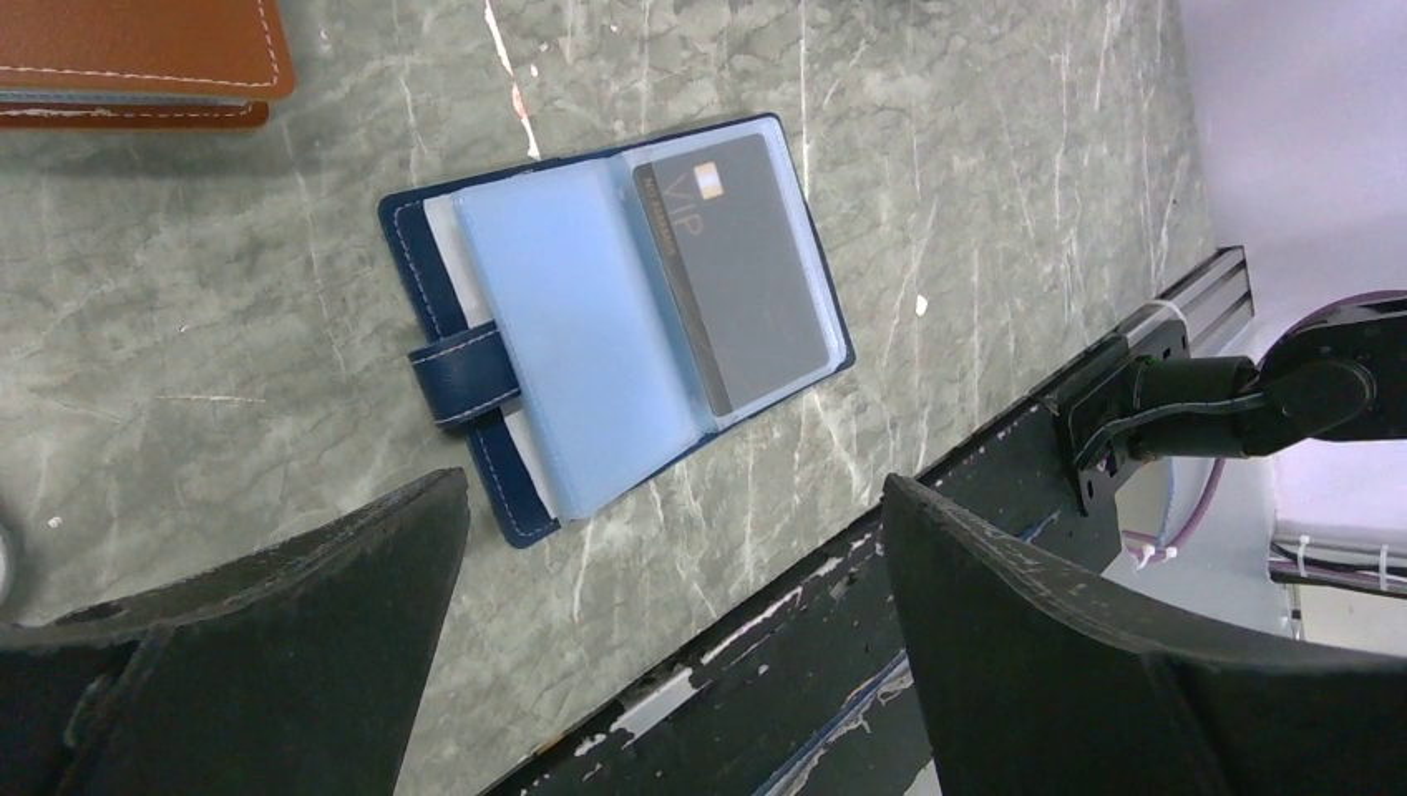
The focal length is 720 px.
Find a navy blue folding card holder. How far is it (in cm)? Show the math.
Location: (618, 274)
Opposite edges: (568, 157), (667, 465)
Size in the image = sqrt((667 - 568)^2 + (465 - 157)^2) = 324 px
Real size ≈ 9.8 cm
Distance = focal length * real size / size in the image = 720 * 9.8 / 324 = 21.8 cm
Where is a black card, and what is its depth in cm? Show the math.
Location: (710, 191)
Opposite edges: (696, 151), (776, 388)
Size in the image = sqrt((776 - 696)^2 + (388 - 151)^2) = 250 px
Real size ≈ 8.5 cm
Distance = focal length * real size / size in the image = 720 * 8.5 / 250 = 24.5 cm
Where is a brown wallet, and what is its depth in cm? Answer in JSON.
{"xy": [130, 65], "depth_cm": 13.6}
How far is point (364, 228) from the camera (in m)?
0.19
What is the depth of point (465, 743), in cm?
20.2
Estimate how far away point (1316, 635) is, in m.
0.77
